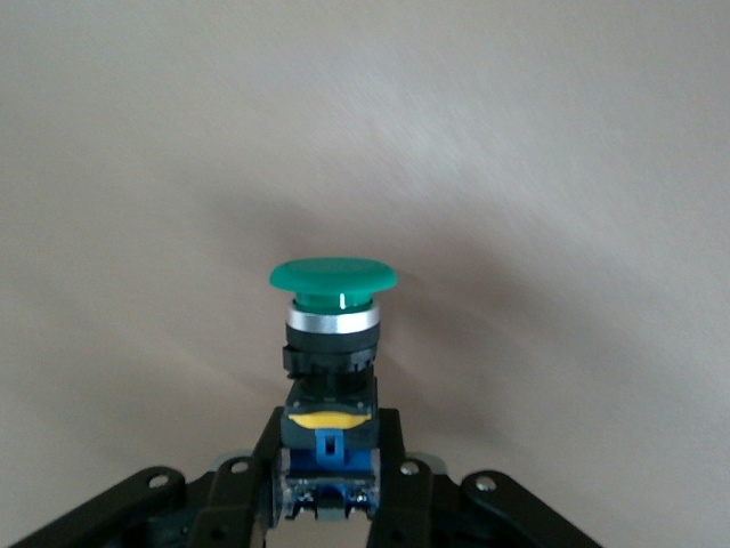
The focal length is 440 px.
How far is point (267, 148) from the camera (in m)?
0.172
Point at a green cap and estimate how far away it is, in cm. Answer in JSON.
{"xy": [332, 275], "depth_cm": 13.0}
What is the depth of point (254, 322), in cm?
18.4
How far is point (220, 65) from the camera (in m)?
0.170
